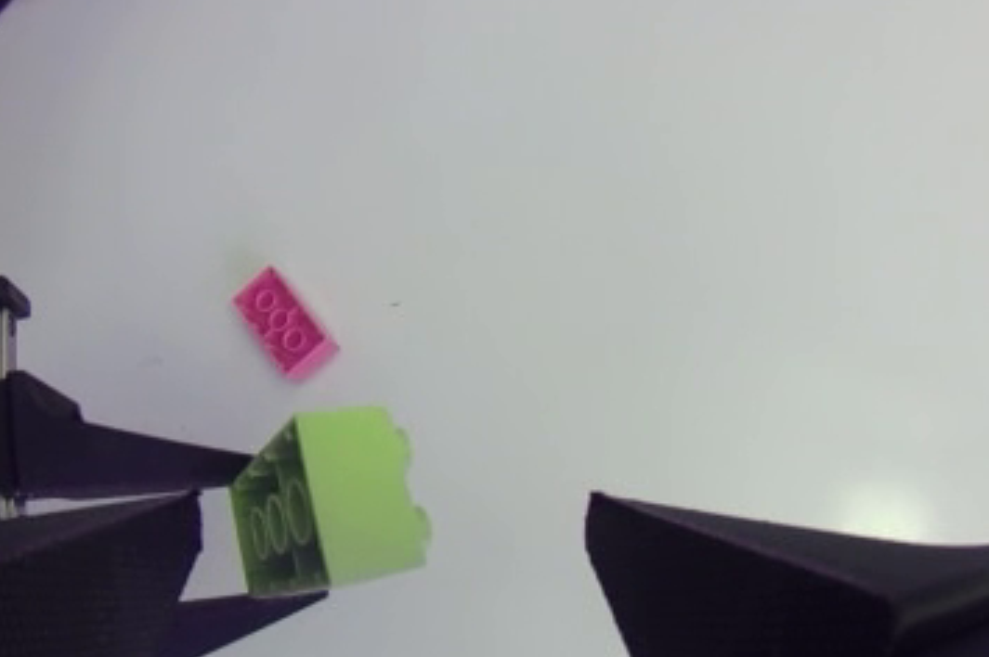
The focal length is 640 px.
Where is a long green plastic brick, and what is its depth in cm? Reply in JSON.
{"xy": [330, 521], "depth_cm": 10.5}
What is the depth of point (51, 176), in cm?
49.7
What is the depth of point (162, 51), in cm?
49.8
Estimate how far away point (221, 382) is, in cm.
37.9
